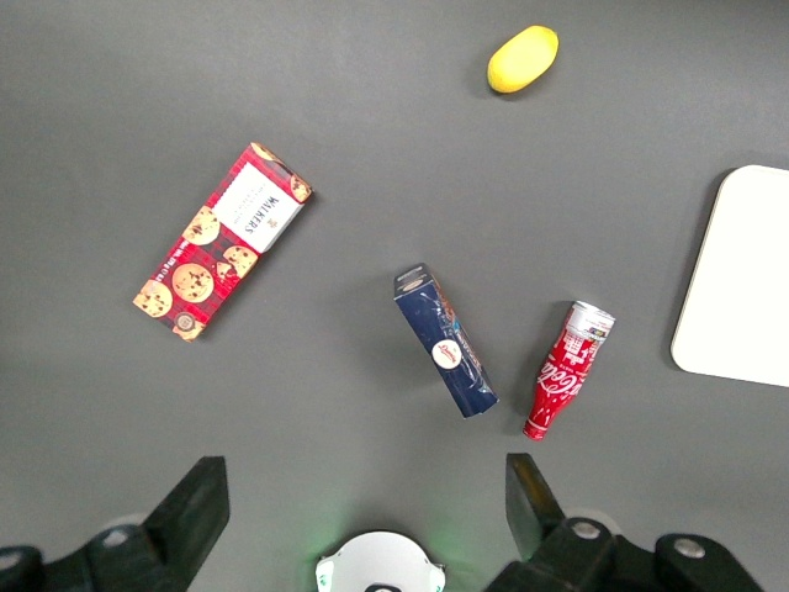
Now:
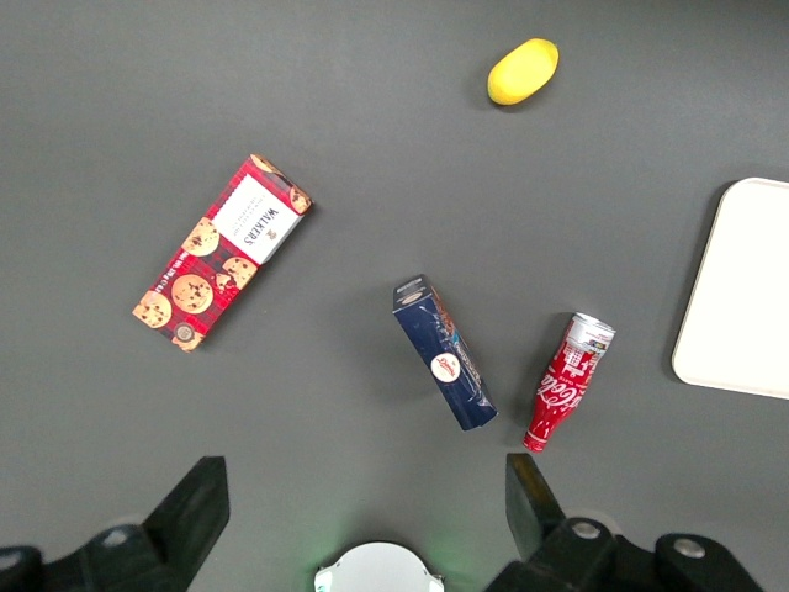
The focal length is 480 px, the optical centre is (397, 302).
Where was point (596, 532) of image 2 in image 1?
on the gripper
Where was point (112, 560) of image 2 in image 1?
on the gripper
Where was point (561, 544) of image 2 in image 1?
on the gripper
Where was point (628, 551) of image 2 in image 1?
on the gripper
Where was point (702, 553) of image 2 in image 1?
on the gripper
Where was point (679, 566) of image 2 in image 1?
on the gripper
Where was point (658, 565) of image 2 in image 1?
on the gripper
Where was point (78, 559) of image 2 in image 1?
on the gripper
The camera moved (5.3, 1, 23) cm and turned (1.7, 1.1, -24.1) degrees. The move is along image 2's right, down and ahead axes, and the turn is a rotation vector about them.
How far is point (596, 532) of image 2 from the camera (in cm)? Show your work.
In image 1: it moves with the camera, so can't triangulate
Depth by eye ≈ 10.1 cm
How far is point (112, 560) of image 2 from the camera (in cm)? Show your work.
In image 1: it moves with the camera, so can't triangulate
Depth by eye ≈ 9.6 cm
